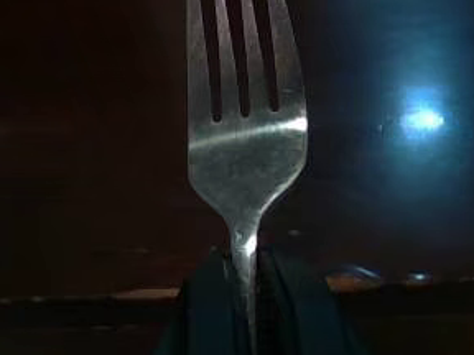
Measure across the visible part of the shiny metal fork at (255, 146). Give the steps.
True size: about 2.2 cm
Opposite edges: (188, 147), (305, 146)
Size in pixels = sqrt((305 - 188)^2 + (147 - 146)^2) = 117 px
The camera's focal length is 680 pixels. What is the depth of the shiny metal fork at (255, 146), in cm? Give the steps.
Distance = focal length * true size / size in pixels = 680 * 2.2 / 117 = 12.8 cm
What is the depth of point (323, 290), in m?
0.09
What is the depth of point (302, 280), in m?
0.09
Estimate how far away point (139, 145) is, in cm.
30.5
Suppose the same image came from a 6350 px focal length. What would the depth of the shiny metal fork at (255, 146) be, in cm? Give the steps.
Distance = focal length * true size / size in pixels = 6350 * 2.2 / 117 = 119.4 cm
